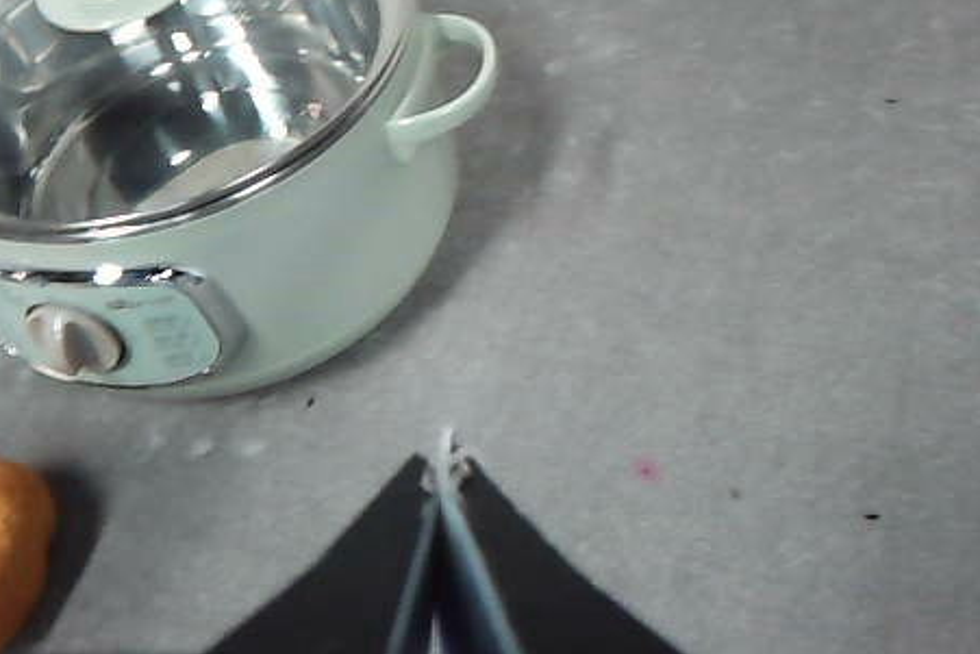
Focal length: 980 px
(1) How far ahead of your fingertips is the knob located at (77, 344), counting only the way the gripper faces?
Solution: It's 24.2 cm.
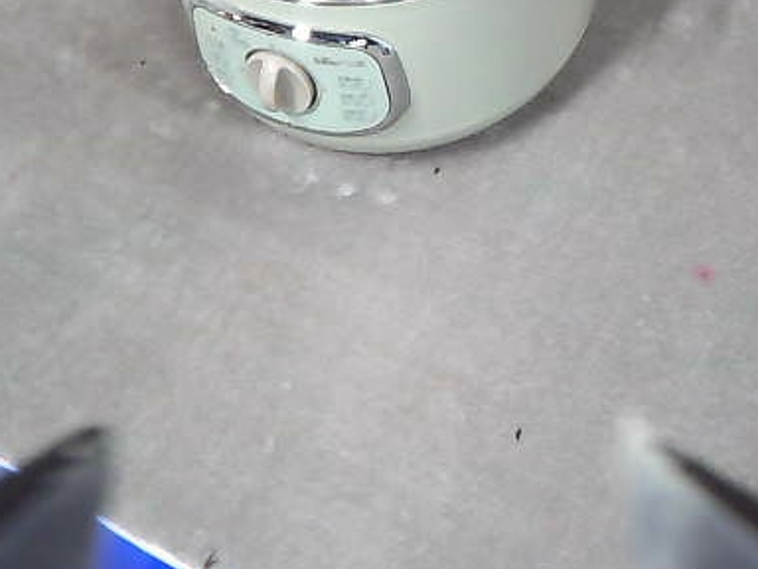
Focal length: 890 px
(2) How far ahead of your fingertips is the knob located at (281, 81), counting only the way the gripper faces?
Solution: It's 33.6 cm.
